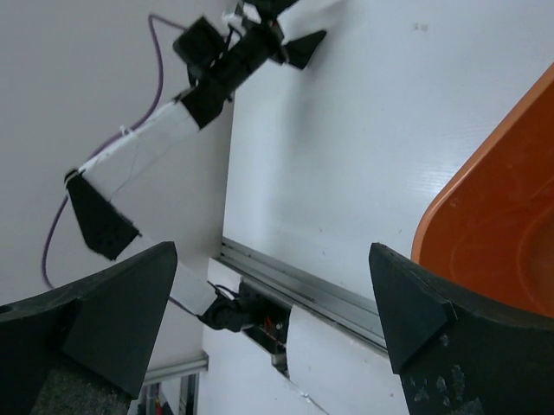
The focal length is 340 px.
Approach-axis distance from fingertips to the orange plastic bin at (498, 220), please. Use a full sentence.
Depth-wise, along the approach, the orange plastic bin at (498, 220) lies in front of the fingers by 9.0 centimeters.

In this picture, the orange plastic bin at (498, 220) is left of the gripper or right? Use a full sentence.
Measured against the claw, the orange plastic bin at (498, 220) lies right.

